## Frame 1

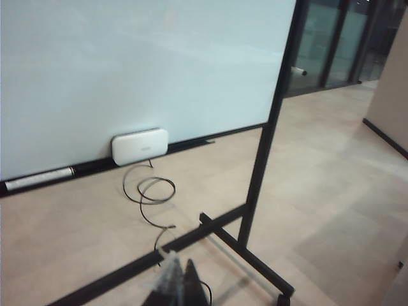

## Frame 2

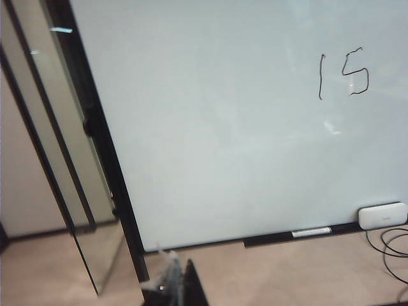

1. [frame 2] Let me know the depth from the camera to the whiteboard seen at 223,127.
Around 73 centimetres.
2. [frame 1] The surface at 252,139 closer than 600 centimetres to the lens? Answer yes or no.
yes
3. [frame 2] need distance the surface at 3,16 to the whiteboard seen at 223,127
Somewhere around 123 centimetres.
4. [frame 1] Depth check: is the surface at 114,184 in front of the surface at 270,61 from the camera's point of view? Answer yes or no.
no
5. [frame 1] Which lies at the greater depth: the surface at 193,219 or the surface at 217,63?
The surface at 193,219, it's more distant.
